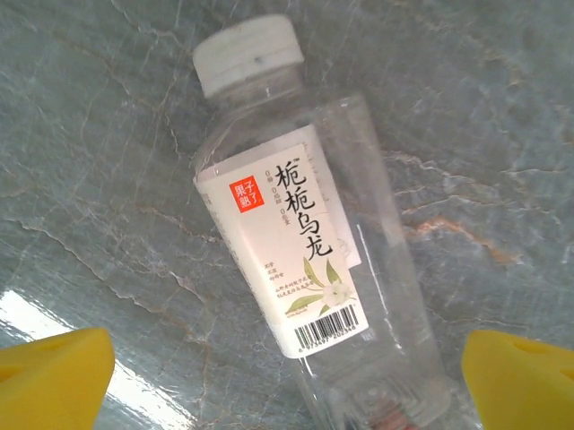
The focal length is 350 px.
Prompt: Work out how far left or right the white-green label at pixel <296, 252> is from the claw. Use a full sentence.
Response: Centering the tool tip on the white-green label at pixel <296, 252> calls for a sideways translation of 0.003 m right.

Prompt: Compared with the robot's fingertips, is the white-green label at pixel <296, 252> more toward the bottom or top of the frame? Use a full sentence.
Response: The white-green label at pixel <296, 252> is nearer the top of the frame than the robot's fingertips.

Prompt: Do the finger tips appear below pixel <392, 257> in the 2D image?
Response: Yes.

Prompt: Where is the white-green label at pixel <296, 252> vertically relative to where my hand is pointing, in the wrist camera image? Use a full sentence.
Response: Looking through the wrist camera, the vertical separation between the gripper's forward line and the white-green label at pixel <296, 252> is 0.003 m up.

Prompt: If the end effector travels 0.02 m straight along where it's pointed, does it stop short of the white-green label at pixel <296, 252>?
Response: yes

